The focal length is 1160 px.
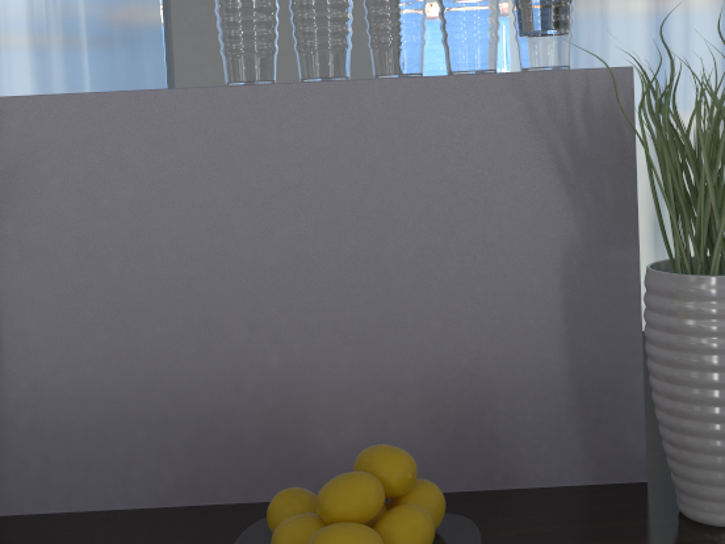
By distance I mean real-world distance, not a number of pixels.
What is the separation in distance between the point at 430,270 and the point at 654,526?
0.34 meters

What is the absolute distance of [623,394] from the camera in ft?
4.14

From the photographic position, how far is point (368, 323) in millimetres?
1249

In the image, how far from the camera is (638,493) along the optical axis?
1239mm

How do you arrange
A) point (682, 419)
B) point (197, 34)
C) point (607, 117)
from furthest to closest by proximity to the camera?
point (197, 34), point (607, 117), point (682, 419)

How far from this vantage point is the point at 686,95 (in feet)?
13.6

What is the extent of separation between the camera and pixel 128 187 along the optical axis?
1226 mm

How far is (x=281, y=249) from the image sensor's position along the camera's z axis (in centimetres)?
124

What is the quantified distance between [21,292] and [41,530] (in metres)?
0.25

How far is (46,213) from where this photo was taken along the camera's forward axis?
1.23 m

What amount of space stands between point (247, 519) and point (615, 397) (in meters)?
0.41

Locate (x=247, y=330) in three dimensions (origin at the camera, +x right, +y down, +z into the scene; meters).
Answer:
(-0.12, 0.06, 1.25)

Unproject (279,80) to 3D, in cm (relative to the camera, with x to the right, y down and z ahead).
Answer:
(-29, -67, 404)

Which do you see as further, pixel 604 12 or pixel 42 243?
pixel 604 12

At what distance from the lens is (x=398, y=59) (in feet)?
4.04

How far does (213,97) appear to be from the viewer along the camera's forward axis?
3.98 ft

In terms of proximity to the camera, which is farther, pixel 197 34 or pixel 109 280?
pixel 197 34

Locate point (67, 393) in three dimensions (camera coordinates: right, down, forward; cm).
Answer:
(-31, 13, 126)

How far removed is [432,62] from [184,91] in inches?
126

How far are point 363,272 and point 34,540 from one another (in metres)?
0.43

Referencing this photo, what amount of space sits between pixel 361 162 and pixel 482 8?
0.68 feet

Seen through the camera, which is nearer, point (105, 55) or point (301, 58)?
point (301, 58)

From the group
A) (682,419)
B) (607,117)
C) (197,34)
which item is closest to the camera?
(682,419)
